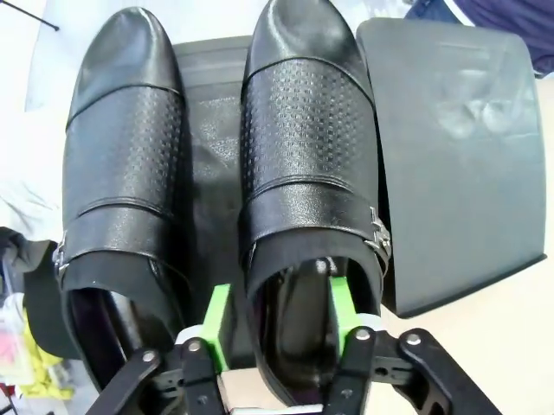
The z-distance from the camera to the stand at pixel column 459, row 156 is two hundred thirty-five millimetres.
The camera sees the spot at column 528, row 80 at a depth of two hundred thirty-four millimetres.
From the viewpoint, the spot at column 215, row 22 is farther than the spot at column 378, row 373 by approximately one thousand one hundred thirty-two millimetres.
